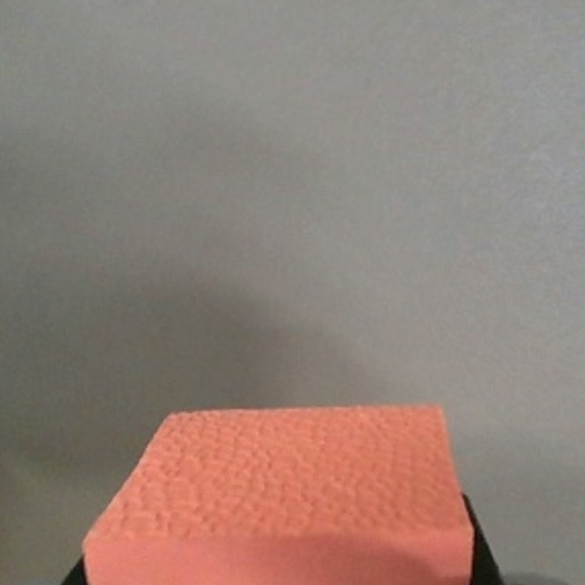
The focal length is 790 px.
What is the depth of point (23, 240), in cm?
26.3
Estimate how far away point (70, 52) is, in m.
0.256
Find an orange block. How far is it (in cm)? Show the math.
Position in the image: (277, 561)
Edge pixels: (86, 566), (469, 566)
Apparent span = 469 - 86 = 383 px
Physical span ≈ 5.7 cm
Depth = focal length · physical span / apparent span = 790 · 5.7 / 383 = 11.8 cm
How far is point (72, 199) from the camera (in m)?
0.261
